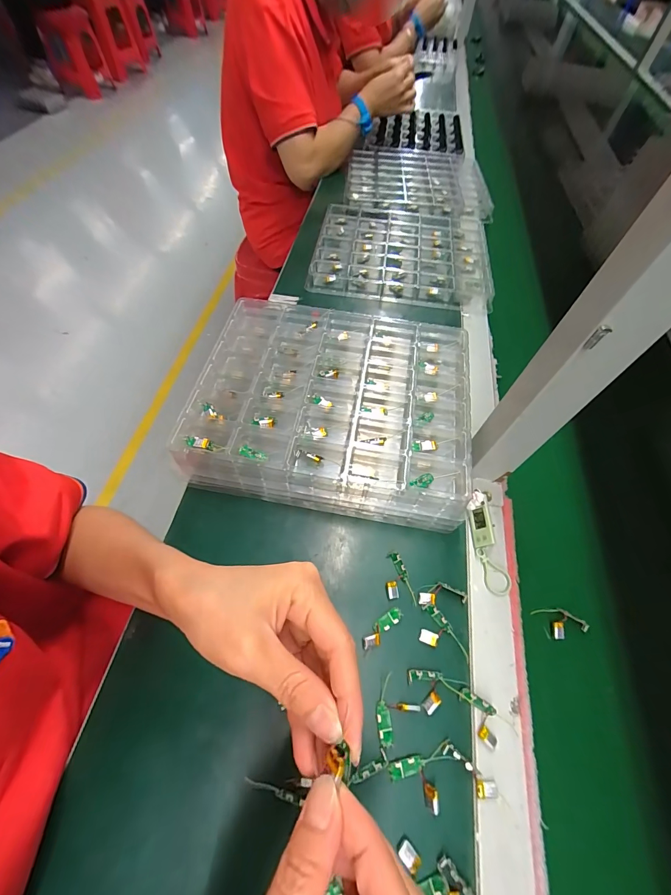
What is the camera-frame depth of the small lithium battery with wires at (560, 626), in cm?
34.0
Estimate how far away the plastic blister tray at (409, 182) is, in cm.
75.6
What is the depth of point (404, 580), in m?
0.333
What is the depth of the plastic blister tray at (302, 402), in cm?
41.2
